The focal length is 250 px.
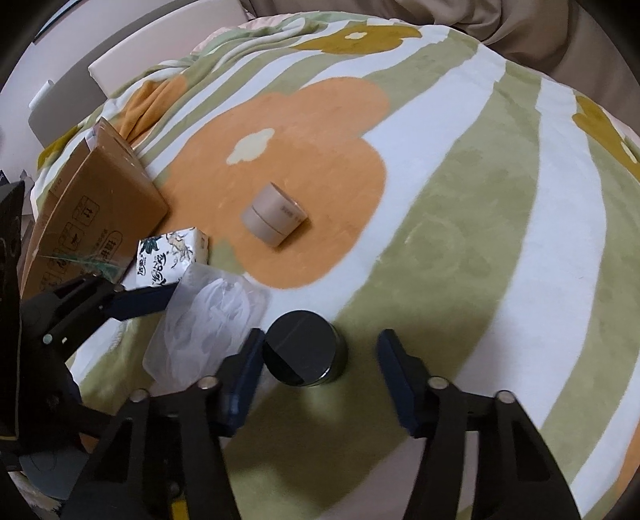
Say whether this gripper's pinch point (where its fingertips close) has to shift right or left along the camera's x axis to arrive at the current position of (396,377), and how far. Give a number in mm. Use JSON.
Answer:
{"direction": "right", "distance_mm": 28}

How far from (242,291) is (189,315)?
1.53 inches

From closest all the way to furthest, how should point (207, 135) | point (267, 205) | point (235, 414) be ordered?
point (235, 414)
point (267, 205)
point (207, 135)

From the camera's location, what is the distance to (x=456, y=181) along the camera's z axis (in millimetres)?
133

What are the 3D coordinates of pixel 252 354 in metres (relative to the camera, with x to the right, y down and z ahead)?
(-0.028, 0.033, 0.095)

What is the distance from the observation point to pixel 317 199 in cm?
15.8

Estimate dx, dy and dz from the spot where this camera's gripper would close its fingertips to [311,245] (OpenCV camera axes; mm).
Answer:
(-6, -53, 22)

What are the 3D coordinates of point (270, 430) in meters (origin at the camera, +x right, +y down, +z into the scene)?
(-0.027, 0.086, 0.113)

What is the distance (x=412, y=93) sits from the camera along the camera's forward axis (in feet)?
0.65

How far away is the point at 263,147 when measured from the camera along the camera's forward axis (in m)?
0.19

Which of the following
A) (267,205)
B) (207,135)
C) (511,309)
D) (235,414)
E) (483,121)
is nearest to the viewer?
(235,414)

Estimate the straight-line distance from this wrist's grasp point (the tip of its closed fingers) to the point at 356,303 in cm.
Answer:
2.8

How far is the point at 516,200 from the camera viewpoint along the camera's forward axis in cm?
11.5

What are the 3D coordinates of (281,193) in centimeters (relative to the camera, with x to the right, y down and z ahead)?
(-2.3, -4.8, 14.2)

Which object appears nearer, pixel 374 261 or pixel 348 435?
pixel 348 435

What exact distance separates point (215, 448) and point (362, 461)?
0.273ft

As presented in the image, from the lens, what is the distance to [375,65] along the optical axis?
0.782 feet

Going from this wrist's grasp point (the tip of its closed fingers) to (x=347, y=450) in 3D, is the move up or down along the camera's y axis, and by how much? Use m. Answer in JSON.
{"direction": "down", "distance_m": 0.053}

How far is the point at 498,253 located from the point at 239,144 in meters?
0.23

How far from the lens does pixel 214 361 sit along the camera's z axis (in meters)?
0.13

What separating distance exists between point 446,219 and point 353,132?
10.9cm

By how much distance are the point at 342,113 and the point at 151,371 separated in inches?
10.44

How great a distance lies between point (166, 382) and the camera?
12.8 cm

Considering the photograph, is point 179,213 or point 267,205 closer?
point 267,205

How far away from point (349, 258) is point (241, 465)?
0.459 feet

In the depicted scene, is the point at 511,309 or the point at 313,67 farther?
the point at 313,67

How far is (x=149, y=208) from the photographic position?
7.08 inches
